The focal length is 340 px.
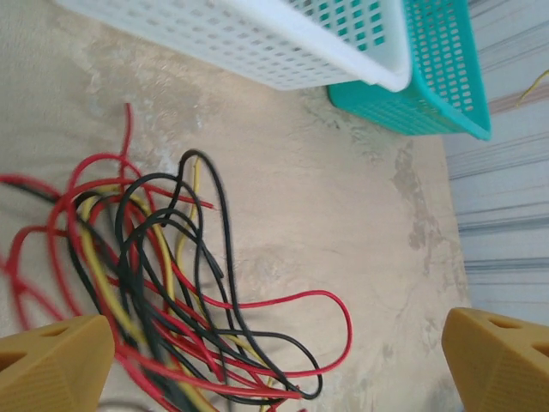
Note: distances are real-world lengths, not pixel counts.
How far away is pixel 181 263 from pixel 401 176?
14.13 inches

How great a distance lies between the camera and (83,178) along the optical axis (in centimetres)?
17.8

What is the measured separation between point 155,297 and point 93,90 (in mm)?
124

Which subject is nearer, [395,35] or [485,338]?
[485,338]

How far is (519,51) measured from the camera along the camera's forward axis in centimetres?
61.0

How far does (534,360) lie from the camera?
63mm

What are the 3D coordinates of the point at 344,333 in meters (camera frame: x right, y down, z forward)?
(0.070, 0.123, 0.316)

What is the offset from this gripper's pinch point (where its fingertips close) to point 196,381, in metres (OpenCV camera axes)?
(-0.037, 0.053, 0.070)

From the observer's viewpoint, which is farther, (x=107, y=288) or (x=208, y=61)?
(x=208, y=61)

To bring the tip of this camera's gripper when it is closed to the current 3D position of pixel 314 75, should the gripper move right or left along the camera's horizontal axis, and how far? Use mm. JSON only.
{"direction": "right", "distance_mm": 31}

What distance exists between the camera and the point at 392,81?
0.232 meters

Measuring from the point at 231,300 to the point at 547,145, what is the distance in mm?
643

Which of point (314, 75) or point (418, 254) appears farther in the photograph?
point (418, 254)

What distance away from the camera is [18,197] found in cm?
15.7

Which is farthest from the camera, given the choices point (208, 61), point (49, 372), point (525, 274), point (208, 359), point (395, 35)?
point (525, 274)

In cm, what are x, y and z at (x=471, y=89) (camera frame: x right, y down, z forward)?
(27.7, -15.8, 45.8)

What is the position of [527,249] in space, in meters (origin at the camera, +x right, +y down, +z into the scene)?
(0.459, 0.081, 0.590)

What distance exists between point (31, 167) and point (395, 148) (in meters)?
0.431

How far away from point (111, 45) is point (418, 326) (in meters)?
0.444

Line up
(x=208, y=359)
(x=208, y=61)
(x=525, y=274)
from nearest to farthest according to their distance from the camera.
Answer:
(x=208, y=359), (x=208, y=61), (x=525, y=274)

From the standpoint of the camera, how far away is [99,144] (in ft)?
0.615

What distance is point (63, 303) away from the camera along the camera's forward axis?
0.532 ft

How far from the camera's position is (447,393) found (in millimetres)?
454

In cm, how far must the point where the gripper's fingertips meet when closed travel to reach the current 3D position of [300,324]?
19.6

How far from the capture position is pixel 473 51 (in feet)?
1.507

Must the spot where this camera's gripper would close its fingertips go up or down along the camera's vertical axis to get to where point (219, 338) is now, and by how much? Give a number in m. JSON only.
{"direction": "down", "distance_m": 0.045}

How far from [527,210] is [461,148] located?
6.48 inches
